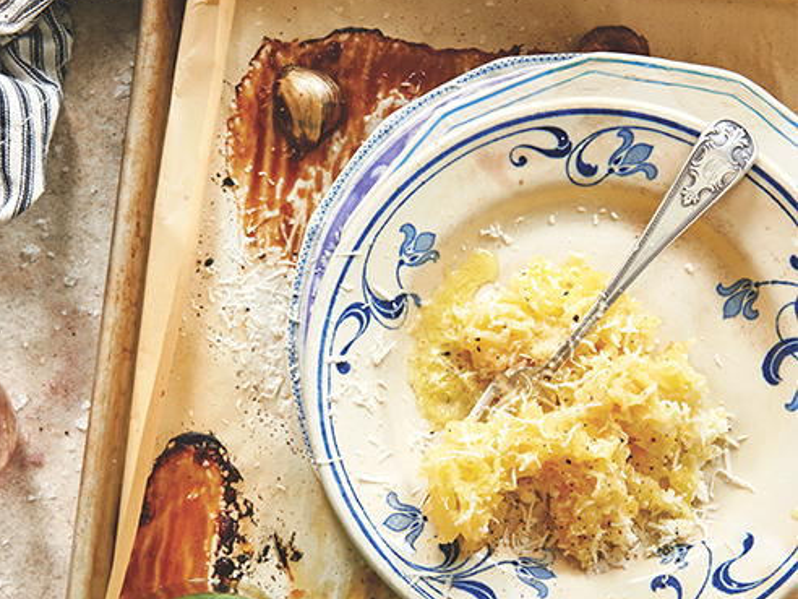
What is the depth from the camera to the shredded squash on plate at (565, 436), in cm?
71.3
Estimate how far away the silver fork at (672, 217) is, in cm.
71.1
